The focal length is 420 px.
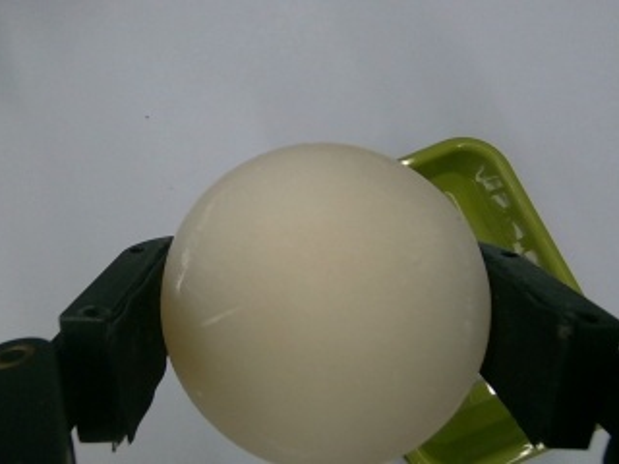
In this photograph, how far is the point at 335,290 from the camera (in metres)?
0.064

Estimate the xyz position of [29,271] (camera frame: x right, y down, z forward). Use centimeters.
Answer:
(-14.8, 2.1, 20.9)

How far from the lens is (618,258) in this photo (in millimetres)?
214

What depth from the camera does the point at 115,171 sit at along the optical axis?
8.76 inches

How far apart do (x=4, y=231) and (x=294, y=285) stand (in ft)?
0.728

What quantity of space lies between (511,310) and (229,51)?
218mm

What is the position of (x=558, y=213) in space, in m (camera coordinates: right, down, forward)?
(0.123, -0.009, 0.219)

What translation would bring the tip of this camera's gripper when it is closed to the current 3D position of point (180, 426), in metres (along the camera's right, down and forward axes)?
(-0.060, 0.084, 0.081)

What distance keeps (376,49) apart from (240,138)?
92mm

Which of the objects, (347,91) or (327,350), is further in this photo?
(347,91)

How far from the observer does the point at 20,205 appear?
0.217 metres

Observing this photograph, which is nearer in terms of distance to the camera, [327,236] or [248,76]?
[327,236]

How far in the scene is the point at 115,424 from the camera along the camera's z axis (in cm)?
6.2

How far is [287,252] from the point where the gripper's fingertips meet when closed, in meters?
0.047

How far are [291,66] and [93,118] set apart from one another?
0.116 metres

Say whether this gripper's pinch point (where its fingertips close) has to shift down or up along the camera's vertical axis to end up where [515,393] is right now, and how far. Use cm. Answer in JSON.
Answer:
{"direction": "down", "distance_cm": 2.0}

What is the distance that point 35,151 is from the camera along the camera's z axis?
22.5 cm

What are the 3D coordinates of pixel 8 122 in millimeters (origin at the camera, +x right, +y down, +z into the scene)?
(-175, -64, 229)

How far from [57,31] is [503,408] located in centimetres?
31.1

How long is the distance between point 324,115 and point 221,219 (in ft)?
0.564

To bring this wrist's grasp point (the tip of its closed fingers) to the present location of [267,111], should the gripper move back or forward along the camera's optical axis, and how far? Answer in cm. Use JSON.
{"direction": "forward", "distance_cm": 11.8}

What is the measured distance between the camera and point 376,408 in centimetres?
6.5

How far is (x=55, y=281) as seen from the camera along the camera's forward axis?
208 millimetres

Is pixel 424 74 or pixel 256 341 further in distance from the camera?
pixel 424 74

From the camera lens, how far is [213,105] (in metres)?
0.232
